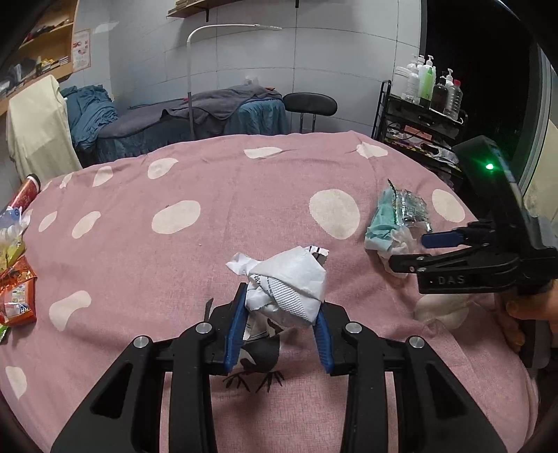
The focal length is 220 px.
What depth would a depth sensor at the camera report for the spot at pixel (x=457, y=162)?
A. 887 mm
B. 537 mm
C. 2416 mm
D. 1464 mm
-> B
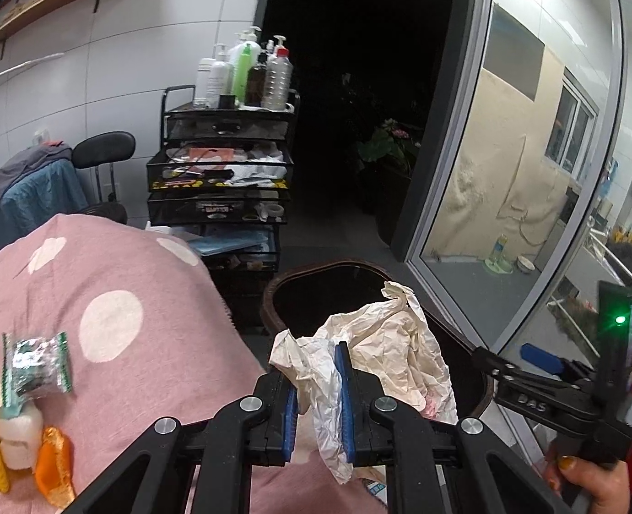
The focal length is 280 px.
What depth would a depth sensor at the camera report for the spot at pixel (x=176, y=248)?
A. 130 mm
B. 357 mm
C. 592 mm
D. 216 mm
-> B
